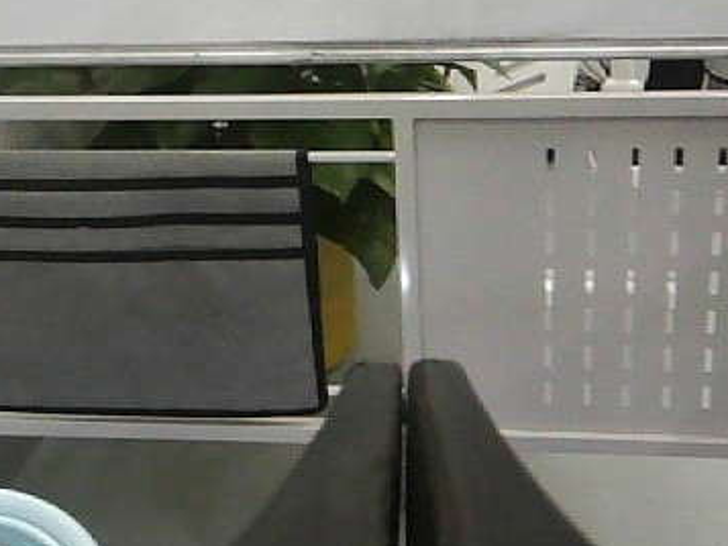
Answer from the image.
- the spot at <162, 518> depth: 161 centimeters
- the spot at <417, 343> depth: 103 centimeters
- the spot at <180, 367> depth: 106 centimeters
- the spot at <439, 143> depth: 93 centimeters
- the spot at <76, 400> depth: 110 centimeters
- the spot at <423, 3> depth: 88 centimeters
